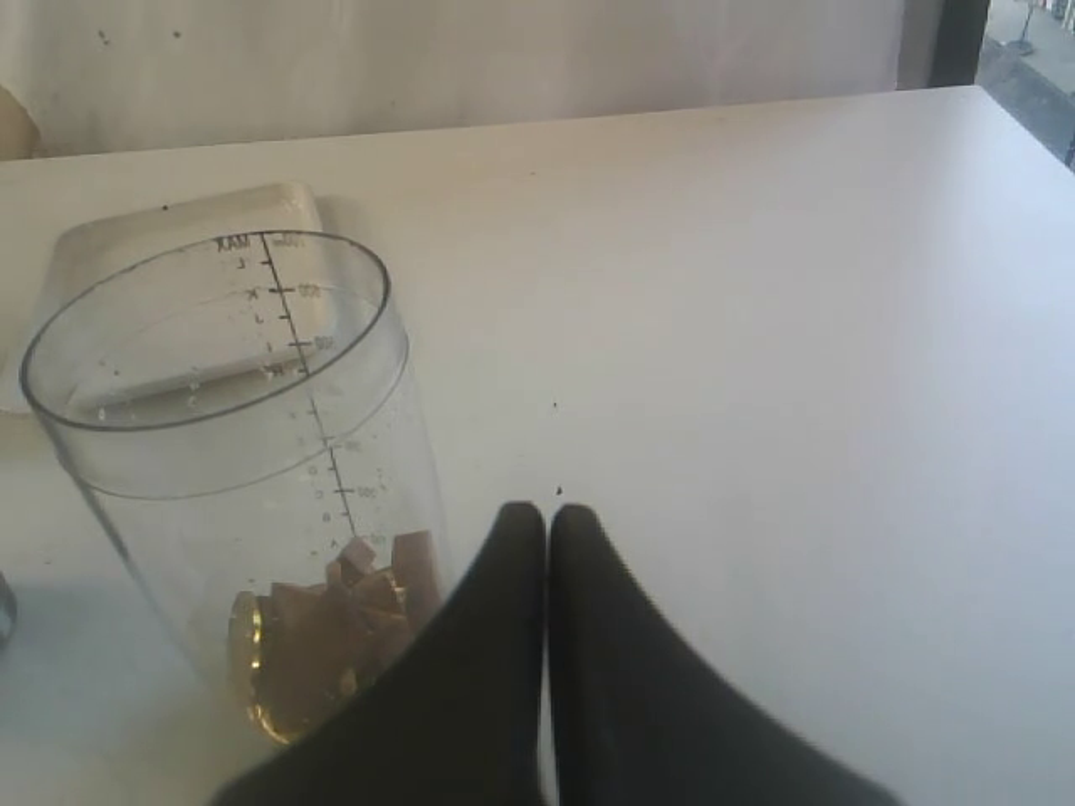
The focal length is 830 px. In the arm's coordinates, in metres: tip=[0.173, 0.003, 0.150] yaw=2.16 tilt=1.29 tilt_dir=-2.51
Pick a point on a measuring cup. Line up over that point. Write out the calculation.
Measuring cup: at (252, 462)
Going straight down, the gripper lands: below the image
Gap right in the image ~ -0.075 m
Gap up in the image ~ 0.073 m
Image right, in the arm's axes = (cos(yaw), sin(yaw)) = (cos(2.16), sin(2.16)) = (-0.556, 0.831)
Image up, in the arm's axes = (-sin(yaw), cos(yaw)) = (-0.831, -0.556)
Move = gap right * image right + gap up * image up = -0.075 * (-0.556, 0.831) + 0.073 * (-0.831, -0.556) = (-0.019, -0.103) m
Goal = tip + move = (0.173, 0.003) + (-0.019, -0.103) = (0.154, -0.100) m
Distance to move = sqrt((-0.019)**2 + (-0.103)**2) = 0.105 m
Already lined up (within 0.02 m)? 0.105 >= 0.02, so no
